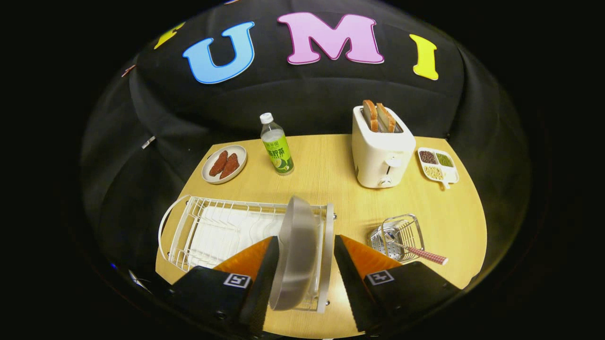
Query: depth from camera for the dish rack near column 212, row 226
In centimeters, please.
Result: It's 34.5cm away.
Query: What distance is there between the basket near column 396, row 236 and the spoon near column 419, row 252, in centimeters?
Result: It's about 11.5cm.
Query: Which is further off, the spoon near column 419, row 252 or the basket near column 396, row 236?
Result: The farther one is the basket.
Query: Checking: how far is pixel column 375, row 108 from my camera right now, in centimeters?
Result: About 29.3cm.
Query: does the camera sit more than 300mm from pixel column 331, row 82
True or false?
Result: True.
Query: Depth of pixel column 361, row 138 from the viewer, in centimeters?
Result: Roughly 32.1cm.
